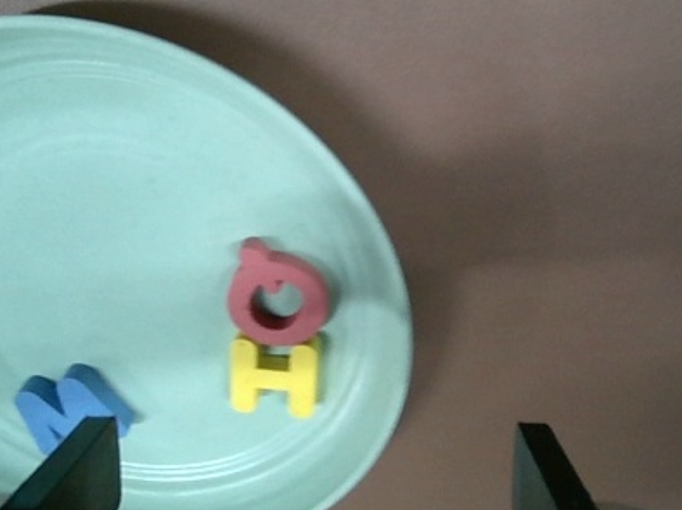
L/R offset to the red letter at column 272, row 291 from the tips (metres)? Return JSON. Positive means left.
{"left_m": 0.018}
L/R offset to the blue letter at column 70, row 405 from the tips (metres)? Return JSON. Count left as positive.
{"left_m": 0.095}
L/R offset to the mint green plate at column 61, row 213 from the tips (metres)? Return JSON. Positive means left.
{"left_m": 0.087}
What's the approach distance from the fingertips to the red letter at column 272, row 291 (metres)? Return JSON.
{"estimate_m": 0.054}
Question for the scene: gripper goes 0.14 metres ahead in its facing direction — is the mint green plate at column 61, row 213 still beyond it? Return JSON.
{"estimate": false}
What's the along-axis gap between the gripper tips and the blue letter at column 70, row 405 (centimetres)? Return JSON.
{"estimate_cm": 7.7}
